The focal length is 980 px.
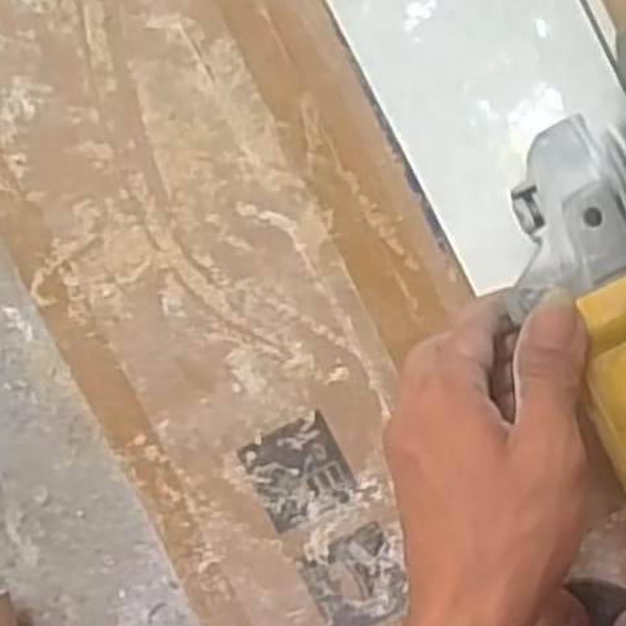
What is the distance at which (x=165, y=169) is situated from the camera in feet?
1.602

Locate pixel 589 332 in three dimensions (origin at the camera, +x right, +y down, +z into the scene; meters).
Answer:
(0.107, 0.007, 0.368)

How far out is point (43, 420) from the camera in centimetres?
52.4

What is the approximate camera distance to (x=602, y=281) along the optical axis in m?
0.368

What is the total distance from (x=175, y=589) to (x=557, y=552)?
0.808ft

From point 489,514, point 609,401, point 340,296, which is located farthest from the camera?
point 340,296

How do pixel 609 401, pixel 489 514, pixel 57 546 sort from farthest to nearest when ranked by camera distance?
1. pixel 57 546
2. pixel 609 401
3. pixel 489 514

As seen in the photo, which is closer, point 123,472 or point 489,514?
point 489,514

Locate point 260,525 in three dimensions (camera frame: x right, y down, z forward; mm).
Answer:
(-26, 107, 489)

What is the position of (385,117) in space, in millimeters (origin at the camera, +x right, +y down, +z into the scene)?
(35, -90, 460)

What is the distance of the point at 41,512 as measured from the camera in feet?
1.730

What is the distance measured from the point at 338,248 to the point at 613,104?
14.2 centimetres

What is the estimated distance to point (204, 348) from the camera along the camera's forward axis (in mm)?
490

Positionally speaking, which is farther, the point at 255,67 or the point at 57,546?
the point at 57,546

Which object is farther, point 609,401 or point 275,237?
point 275,237

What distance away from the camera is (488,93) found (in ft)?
1.468

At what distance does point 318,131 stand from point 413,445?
0.581ft

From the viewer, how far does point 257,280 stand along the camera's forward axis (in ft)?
1.588

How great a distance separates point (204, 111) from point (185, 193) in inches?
1.59

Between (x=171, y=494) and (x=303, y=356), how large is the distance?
0.322 ft

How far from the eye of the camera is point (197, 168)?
48.6cm

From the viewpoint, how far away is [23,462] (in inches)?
20.79

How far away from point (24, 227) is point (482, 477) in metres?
0.277
